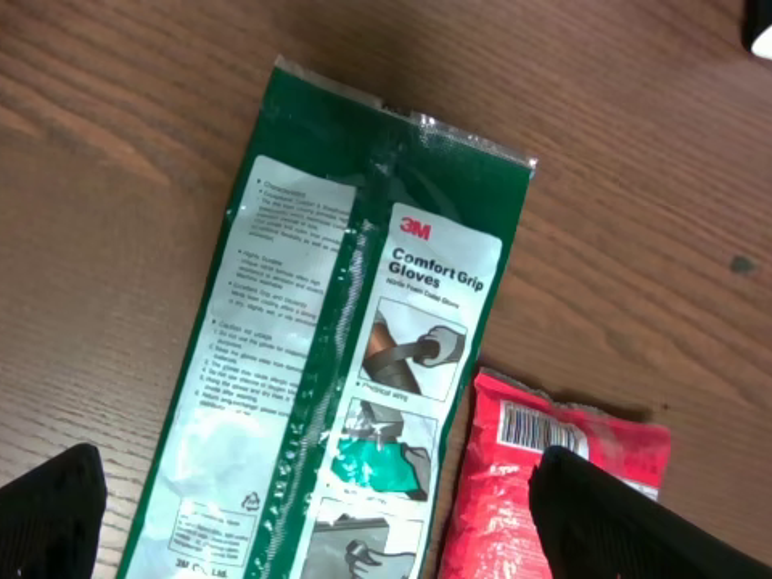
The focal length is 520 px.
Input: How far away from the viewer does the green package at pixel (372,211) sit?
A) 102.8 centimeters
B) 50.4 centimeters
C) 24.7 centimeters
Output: C) 24.7 centimeters
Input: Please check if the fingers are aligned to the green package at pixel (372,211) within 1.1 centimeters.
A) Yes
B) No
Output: B) No
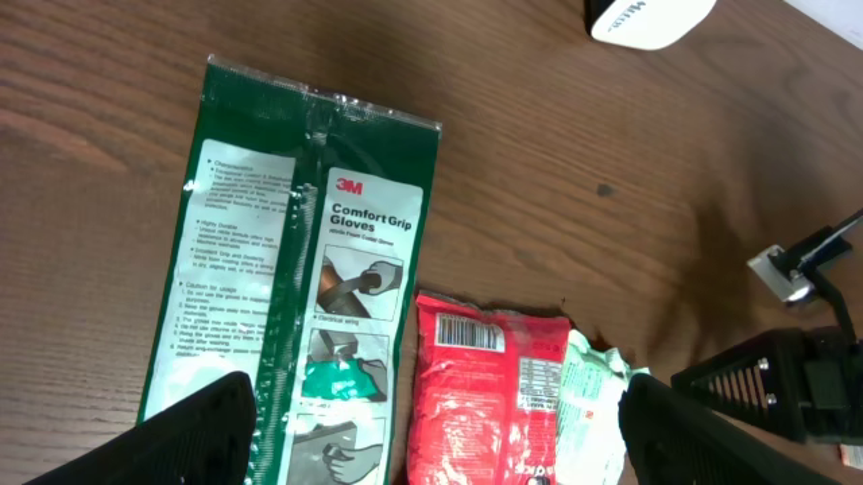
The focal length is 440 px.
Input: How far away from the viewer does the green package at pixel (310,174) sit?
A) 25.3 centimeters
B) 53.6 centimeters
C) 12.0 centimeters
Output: A) 25.3 centimeters
